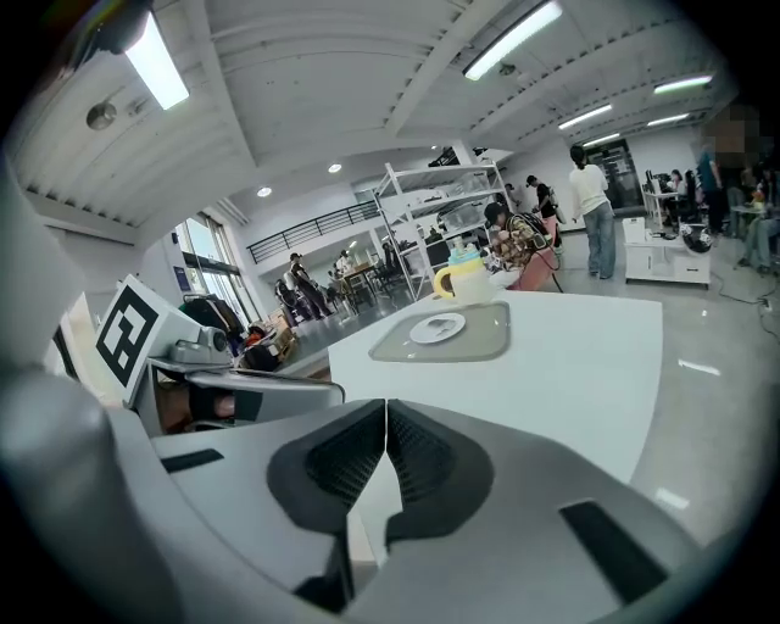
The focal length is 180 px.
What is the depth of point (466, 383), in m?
0.274
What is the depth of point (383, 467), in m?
0.191
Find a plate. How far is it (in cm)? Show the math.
Pixel: (438, 328)
Opposite edges: (410, 336), (465, 321)
Size in the image = √((465 − 410)² + (336 − 321)²) = 57 px
Actual size ≈ 15.2 cm
Depth = focal length × actual size / size in the image = 180 × 15.2 / 57 = 48.0 cm
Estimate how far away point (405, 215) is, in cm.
194.0
